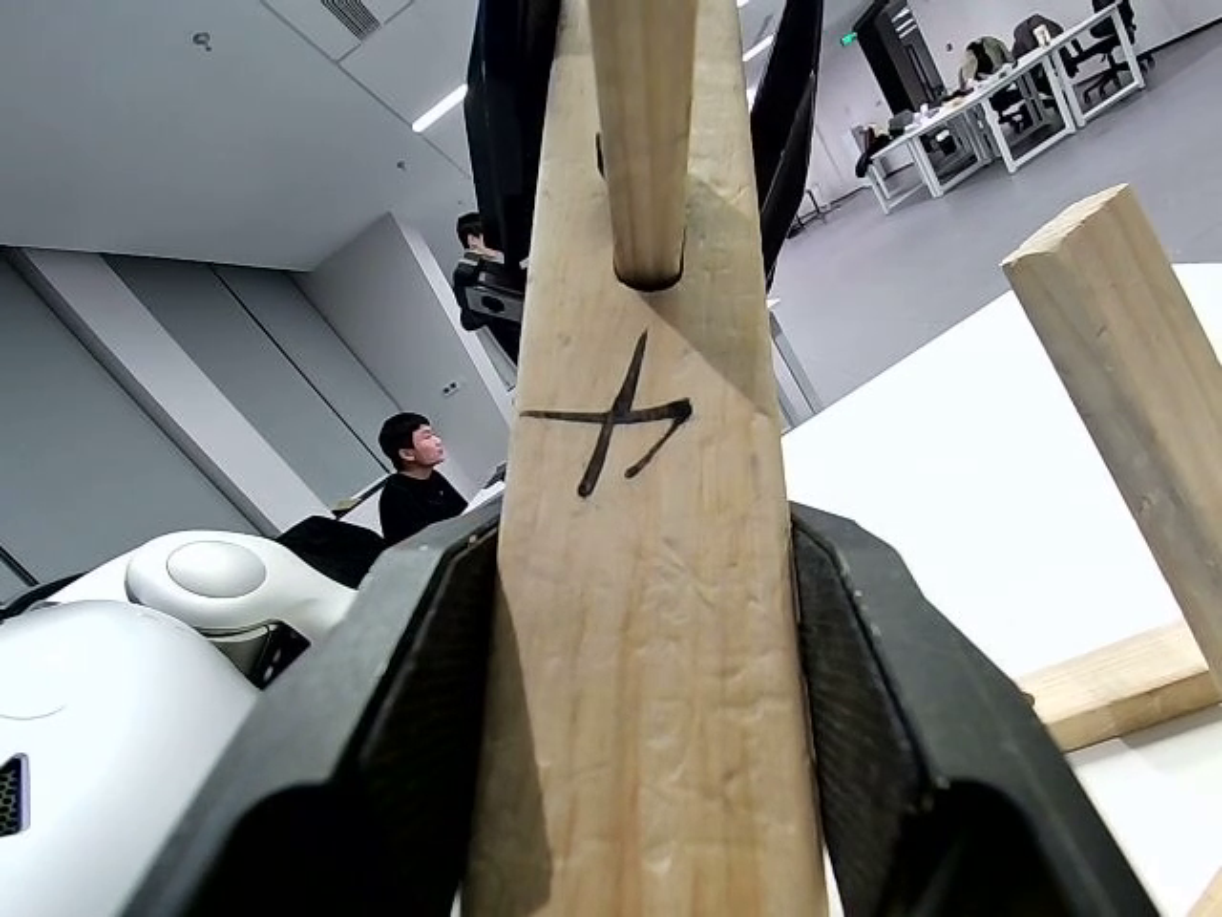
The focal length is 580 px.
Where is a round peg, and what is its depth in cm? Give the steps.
Pixel: (642, 136)
Edge pixels: (600, 146), (688, 146)
Size in pixels = 688 - 600 = 88 px
Actual size ≈ 1.2 cm
Depth = focal length · actual size / size in pixels = 580 · 1.2 / 88 = 7.9 cm
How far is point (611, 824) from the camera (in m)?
0.068
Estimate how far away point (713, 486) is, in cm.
8.4
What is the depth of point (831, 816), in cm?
6.8
